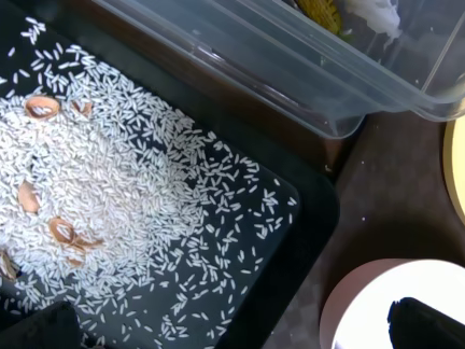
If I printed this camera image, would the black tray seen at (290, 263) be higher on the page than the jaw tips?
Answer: Yes.
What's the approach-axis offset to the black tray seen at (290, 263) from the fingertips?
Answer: About 12.0 centimetres.
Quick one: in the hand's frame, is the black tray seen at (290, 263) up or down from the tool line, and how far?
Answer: Down by 7.2 centimetres.
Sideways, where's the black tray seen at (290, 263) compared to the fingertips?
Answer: Right by 3.9 centimetres.
